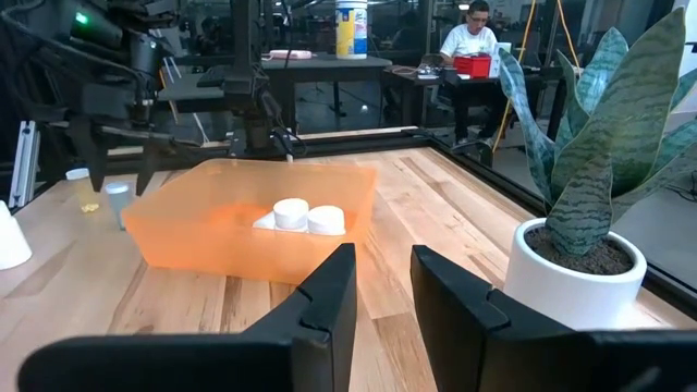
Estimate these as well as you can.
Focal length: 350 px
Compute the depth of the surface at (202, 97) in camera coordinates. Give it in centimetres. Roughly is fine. 119 centimetres
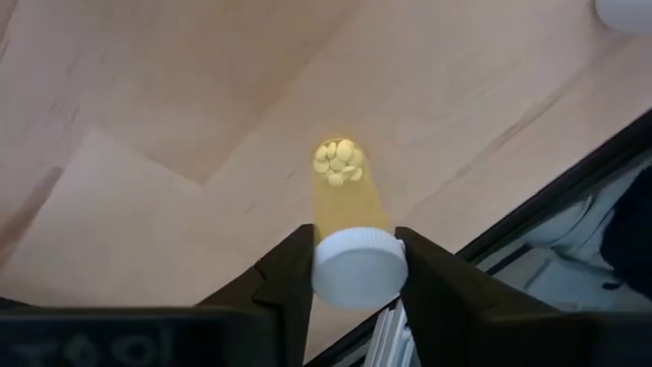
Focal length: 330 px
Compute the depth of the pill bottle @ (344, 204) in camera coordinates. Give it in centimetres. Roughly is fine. 11 centimetres
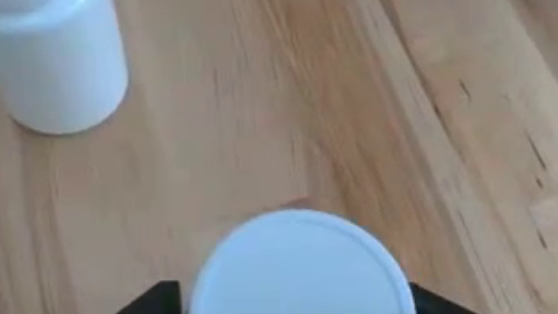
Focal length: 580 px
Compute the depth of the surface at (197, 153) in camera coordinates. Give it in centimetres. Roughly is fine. 17 centimetres
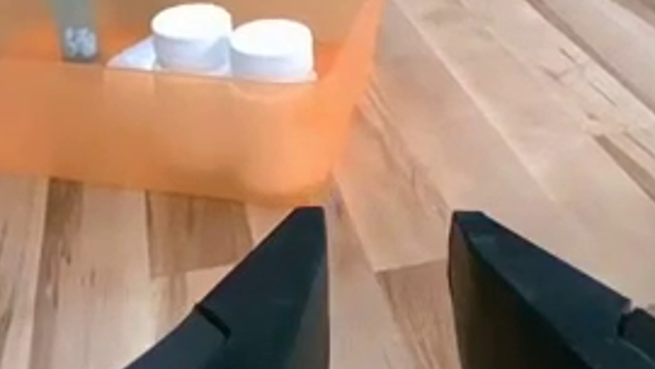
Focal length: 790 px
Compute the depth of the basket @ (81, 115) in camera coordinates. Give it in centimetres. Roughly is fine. 34 centimetres
